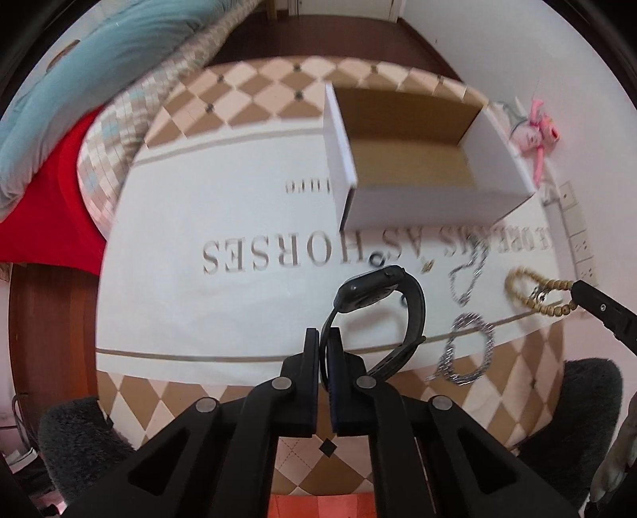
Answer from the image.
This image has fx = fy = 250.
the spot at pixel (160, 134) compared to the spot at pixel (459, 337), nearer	the spot at pixel (459, 337)
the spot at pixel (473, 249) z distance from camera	21.4cm
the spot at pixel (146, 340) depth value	18.1cm
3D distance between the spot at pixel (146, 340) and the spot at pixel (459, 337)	29.1cm
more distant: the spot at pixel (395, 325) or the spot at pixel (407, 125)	the spot at pixel (407, 125)
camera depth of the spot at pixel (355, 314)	19.5cm
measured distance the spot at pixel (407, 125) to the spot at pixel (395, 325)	21.1cm
